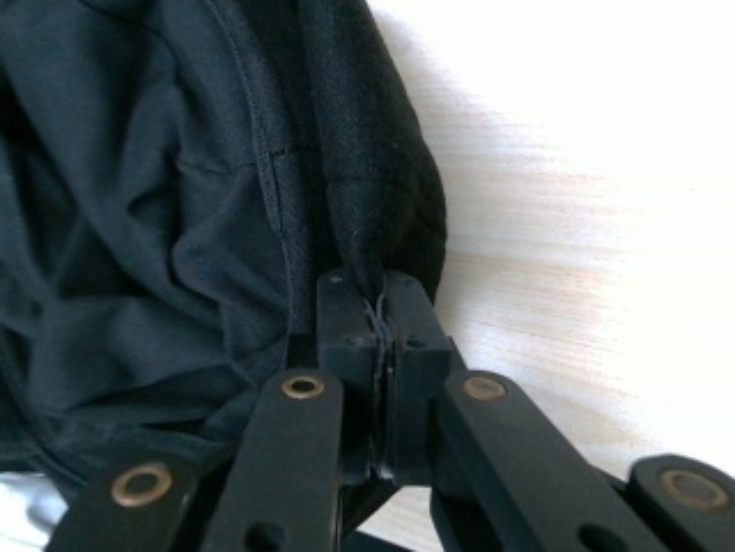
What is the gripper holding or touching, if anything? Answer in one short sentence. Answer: The gripper is pinching the edge of a piece of black fabric.
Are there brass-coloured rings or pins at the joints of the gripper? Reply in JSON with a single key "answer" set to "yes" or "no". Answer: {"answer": "yes"}
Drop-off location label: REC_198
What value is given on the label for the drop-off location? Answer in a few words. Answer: REC_198
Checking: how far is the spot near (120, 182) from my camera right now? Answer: The spot near (120, 182) has a depth from the camera of 14.9 cm.
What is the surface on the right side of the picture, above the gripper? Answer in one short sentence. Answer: It is a pale surface with a light wood-grain look.
